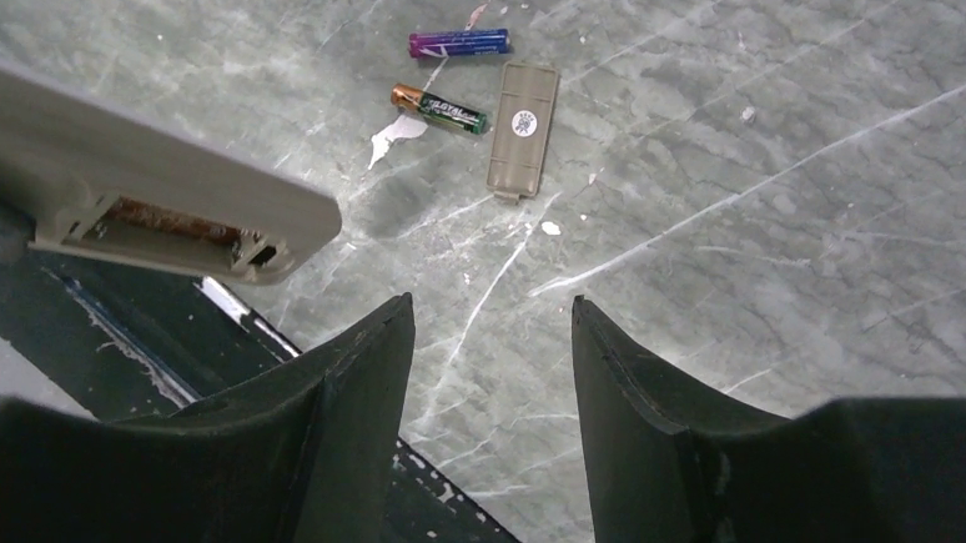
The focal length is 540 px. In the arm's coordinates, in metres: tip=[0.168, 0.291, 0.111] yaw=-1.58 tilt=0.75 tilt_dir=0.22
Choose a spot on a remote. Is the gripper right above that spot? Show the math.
Remote: pixel (145, 186)
Where the gripper would land: (545, 250)
Gap right in the picture ≈ -0.086 m
Gap up in the picture ≈ 0.034 m
Picture right, in the arm's axes = (cos(yaw), sin(yaw)) = (cos(-1.58), sin(-1.58)) = (-0.009, -1.000)
Picture up, in the arm's axes = (-sin(yaw), cos(yaw)) = (1.000, -0.009)
Move = gap right · picture right + gap up · picture up = -0.086 · (-0.009, -1.000) + 0.034 · (1.000, -0.009) = (0.035, 0.086) m
Target = tip + move = (0.168, 0.291) + (0.035, 0.086) = (0.203, 0.377) m
Distance to move = √(0.035² + 0.086²) = 0.093 m
Lined up (within 0.02 m)? 0.093 ≥ 0.02, so no
